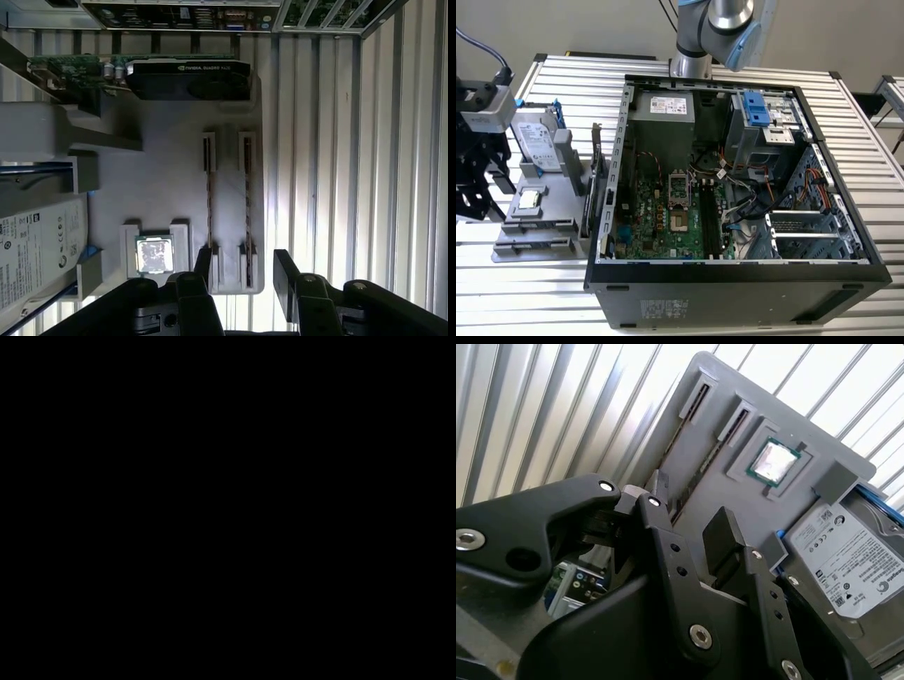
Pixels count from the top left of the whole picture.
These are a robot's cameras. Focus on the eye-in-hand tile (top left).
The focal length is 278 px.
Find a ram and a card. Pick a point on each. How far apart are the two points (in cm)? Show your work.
Ram: at (247, 203), depth: about 26.8 cm
Card: at (189, 78), depth: about 19.6 cm
Difference across the image: about 10.8 cm
Depth difference = 26.8 - 19.6 = 7.2 cm
Straight-line distance = sqrt(difference across the image^2 + depth difference^2) = sqrt(10.8^2 + 7.2^2) = 13.0 cm
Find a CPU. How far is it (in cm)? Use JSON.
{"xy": [155, 254], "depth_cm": 26.0}
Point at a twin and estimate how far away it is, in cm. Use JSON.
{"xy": [209, 197], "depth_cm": 26.2}
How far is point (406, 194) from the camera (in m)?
0.274
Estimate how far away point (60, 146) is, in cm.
13.8
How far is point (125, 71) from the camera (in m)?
0.200
